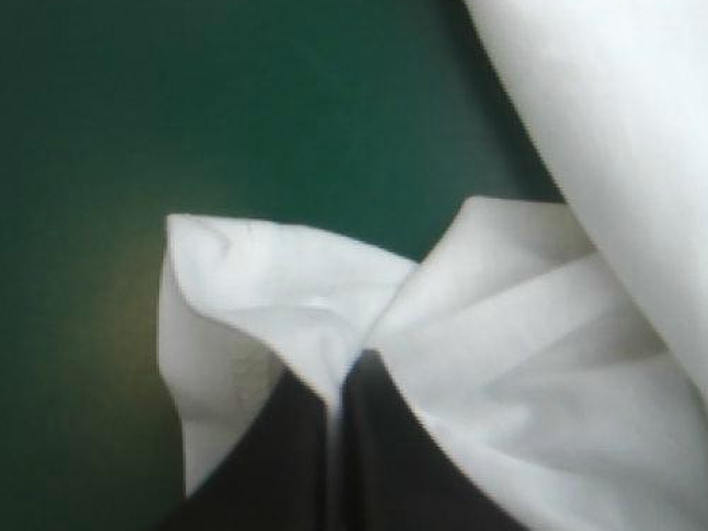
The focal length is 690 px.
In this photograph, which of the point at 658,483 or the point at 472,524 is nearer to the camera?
the point at 472,524

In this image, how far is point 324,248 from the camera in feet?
0.457

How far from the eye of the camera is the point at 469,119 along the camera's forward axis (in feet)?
0.465

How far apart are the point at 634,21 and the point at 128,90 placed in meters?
0.104

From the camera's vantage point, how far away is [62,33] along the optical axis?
152 millimetres

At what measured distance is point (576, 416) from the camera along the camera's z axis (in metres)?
0.126

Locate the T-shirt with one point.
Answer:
(310, 323)

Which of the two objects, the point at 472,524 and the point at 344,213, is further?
the point at 344,213

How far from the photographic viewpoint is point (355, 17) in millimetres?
145

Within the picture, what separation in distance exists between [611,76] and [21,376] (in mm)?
135

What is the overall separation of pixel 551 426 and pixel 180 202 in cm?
8.6

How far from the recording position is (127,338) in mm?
150

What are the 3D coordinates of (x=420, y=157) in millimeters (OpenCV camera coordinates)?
(14, -22, 143)

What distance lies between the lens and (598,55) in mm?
126

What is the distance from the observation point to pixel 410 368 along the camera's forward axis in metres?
0.129

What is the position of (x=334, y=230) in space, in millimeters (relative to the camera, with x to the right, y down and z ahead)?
(-4, -7, 144)
